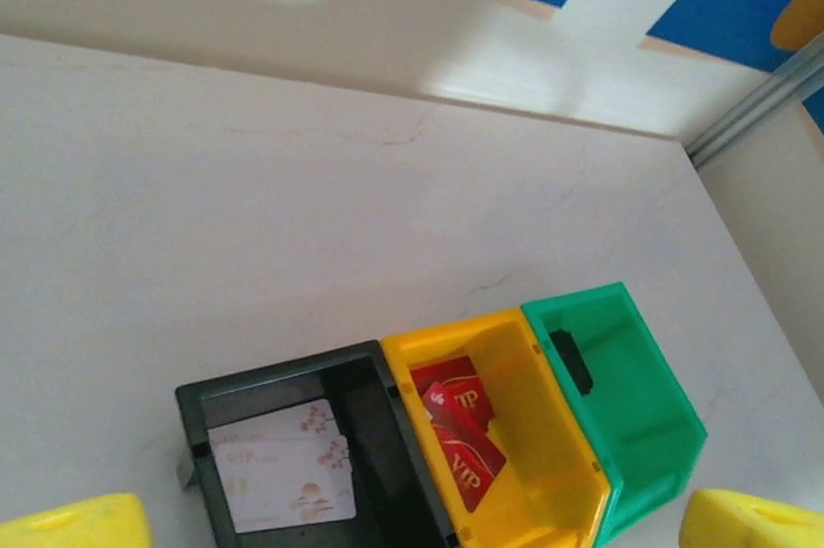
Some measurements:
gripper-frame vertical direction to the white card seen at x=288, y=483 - down
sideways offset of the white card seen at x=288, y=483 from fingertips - 3.0 in left
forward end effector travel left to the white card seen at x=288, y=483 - 7.4 in
